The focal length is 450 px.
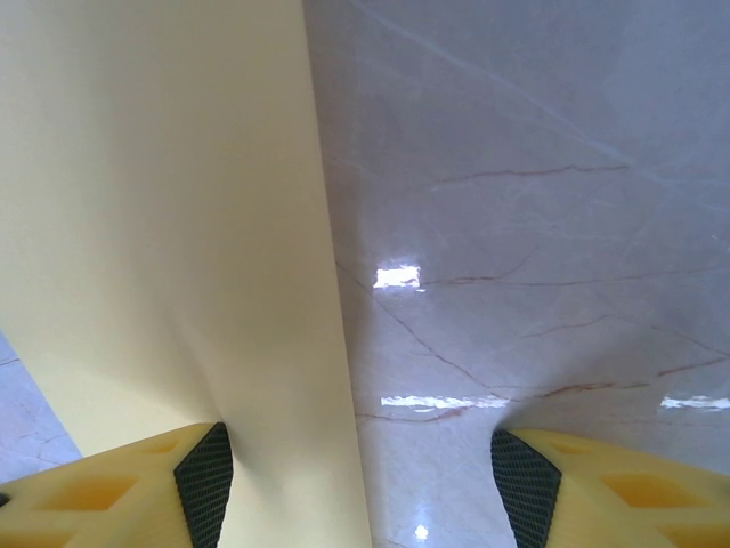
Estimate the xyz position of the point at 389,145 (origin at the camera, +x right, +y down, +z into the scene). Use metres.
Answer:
(0.004, -0.018, 0.062)

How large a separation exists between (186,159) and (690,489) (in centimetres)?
8.8

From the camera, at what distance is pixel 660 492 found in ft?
0.217

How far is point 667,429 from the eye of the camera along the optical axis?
78mm

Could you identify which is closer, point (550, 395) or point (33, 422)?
point (550, 395)

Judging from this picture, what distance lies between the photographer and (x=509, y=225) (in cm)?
6.4

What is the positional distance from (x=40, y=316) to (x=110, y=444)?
45mm

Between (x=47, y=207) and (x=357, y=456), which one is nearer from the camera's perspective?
(x=47, y=207)

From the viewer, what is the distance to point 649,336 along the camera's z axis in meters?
0.069

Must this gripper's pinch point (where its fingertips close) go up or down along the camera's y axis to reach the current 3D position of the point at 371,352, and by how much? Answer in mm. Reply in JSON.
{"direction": "up", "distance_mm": 21}

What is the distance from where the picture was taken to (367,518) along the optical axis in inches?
4.64

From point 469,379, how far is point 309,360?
0.101ft

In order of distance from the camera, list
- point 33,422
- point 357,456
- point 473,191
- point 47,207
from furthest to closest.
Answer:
point 33,422 → point 357,456 → point 47,207 → point 473,191

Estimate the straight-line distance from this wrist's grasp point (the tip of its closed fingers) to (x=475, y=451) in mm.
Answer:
23

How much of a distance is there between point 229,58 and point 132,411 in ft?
0.302

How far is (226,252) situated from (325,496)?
7.1cm

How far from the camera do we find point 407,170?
0.208ft

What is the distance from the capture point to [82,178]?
0.077 metres

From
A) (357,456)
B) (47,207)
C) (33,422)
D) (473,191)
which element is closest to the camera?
(473,191)

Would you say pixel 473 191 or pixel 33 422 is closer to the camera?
pixel 473 191

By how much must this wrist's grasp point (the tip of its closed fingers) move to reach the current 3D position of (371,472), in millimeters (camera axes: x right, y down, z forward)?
(1, 11, 13)

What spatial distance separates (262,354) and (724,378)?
8.0 cm

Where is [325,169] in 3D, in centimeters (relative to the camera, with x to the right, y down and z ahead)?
(-0.5, -1.6, 6.6)

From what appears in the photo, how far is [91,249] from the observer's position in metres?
0.086

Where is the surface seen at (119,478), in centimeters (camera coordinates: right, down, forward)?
(-3.8, 3.2, 7.0)

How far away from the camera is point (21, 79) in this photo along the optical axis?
0.070 metres

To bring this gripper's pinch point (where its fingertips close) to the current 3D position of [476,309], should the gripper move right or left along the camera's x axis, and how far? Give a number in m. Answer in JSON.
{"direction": "right", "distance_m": 0.018}
